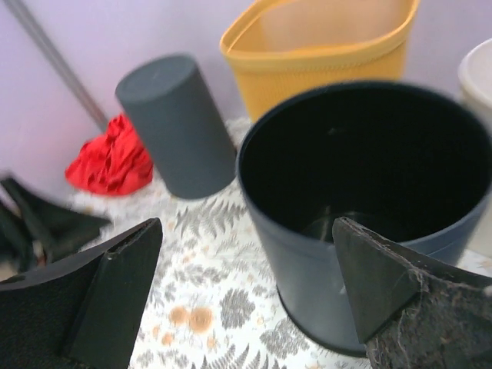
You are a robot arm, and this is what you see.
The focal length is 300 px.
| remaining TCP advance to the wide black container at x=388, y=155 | 20 centimetres |
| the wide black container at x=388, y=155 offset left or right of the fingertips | Right: 18 centimetres |
